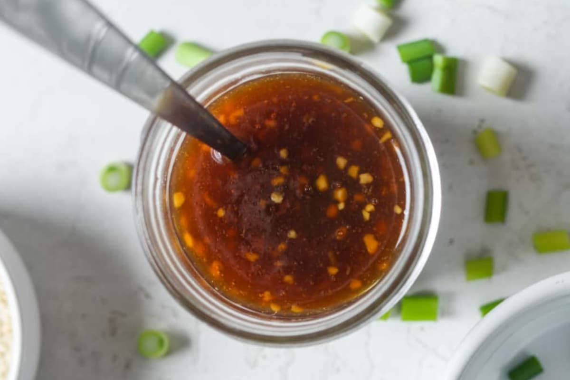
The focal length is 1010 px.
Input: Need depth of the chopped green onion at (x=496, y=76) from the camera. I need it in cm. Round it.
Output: 28 centimetres
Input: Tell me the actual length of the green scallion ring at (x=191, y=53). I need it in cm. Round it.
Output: 1 centimetre
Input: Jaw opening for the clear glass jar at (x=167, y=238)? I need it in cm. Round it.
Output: 8 centimetres
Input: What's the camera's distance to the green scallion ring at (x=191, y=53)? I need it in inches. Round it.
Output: 11 inches
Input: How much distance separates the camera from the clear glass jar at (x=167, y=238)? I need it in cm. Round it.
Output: 27 centimetres
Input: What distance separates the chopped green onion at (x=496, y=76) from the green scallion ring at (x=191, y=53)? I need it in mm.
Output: 86 millimetres
